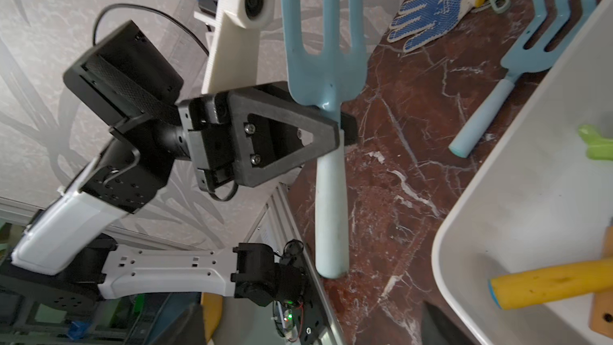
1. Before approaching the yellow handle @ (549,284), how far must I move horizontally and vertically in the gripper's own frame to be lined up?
Right by 0.191 m and down by 0.090 m
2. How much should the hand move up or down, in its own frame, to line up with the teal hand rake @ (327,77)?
Up by 0.057 m
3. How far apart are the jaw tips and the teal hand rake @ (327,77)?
Around 0.119 m
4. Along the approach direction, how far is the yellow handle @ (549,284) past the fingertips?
Around 0.091 m
